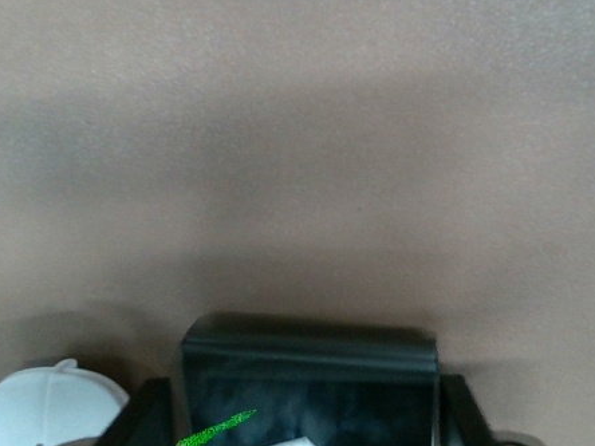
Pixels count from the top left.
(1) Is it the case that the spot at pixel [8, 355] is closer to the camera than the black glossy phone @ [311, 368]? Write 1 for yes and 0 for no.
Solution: 0
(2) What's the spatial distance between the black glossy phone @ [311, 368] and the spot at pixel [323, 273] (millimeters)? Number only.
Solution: 31
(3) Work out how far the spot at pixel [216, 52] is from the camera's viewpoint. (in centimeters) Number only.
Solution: 14.4
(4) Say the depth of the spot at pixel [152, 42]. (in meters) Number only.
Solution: 0.147
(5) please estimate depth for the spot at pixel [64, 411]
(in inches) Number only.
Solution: 6.7
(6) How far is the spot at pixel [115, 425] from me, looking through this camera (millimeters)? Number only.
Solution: 130
